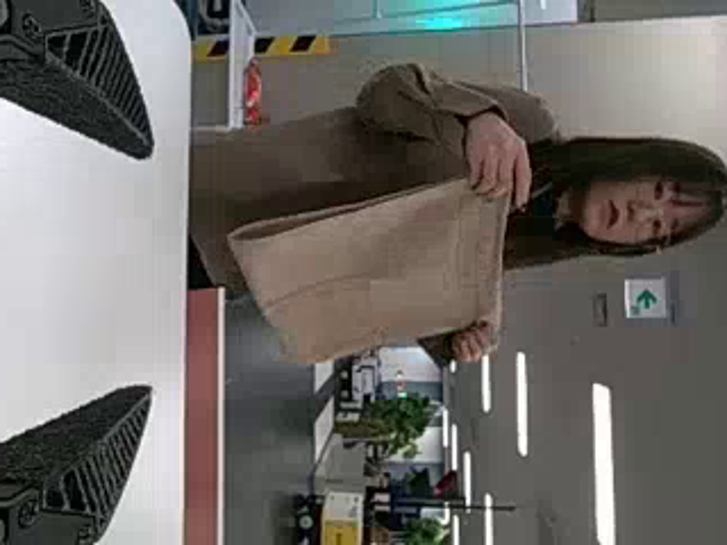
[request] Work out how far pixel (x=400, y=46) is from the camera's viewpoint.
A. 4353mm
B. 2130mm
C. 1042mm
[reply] B
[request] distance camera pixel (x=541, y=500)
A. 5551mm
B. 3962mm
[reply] A
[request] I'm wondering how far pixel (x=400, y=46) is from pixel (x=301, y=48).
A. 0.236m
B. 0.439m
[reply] B
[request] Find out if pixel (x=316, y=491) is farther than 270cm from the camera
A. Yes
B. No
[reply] A
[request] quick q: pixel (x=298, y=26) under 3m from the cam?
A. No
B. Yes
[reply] B
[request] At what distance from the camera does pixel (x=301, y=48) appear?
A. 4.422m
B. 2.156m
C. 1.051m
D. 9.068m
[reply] B
